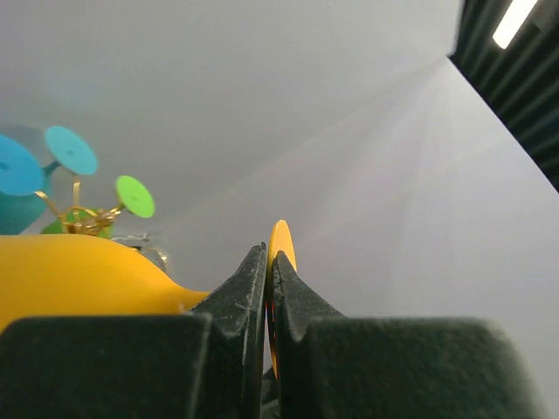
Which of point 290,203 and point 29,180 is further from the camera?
point 290,203

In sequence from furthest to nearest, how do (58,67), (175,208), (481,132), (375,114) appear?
(175,208) > (375,114) > (481,132) > (58,67)

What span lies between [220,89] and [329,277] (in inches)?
20.37

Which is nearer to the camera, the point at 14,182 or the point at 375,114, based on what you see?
the point at 14,182

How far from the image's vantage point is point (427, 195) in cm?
80.3

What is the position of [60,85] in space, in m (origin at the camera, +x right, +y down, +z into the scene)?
(-0.268, -0.159, 0.427)

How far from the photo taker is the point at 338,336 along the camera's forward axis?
0.033 metres

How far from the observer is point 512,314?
28.46 inches

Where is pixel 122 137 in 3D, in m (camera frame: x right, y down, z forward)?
(-0.256, -0.126, 0.579)

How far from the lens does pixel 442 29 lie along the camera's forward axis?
73.7 centimetres

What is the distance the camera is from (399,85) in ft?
2.840

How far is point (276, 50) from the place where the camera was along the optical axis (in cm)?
56.4

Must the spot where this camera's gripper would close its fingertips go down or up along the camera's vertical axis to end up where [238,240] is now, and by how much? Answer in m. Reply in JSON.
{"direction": "down", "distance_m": 0.062}

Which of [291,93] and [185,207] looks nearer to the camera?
[291,93]

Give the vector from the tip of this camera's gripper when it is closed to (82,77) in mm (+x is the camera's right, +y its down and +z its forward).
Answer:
(-242, -191, 284)

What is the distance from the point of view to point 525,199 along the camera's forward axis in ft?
2.405

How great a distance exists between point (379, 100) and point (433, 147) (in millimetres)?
184

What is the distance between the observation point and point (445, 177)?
79.4 centimetres

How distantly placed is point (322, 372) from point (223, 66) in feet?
1.895

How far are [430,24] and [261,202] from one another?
1.861 feet

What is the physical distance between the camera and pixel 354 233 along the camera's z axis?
85.2 centimetres

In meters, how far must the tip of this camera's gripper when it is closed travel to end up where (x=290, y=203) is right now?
0.781

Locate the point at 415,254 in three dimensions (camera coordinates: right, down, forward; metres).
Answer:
(0.331, 0.099, 0.794)

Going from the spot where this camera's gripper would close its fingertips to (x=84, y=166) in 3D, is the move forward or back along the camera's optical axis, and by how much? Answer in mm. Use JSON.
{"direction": "forward", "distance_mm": 303}

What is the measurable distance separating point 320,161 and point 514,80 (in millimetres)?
1439

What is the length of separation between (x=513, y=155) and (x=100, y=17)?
2.707 ft

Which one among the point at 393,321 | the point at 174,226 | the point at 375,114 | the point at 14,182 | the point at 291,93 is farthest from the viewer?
the point at 174,226
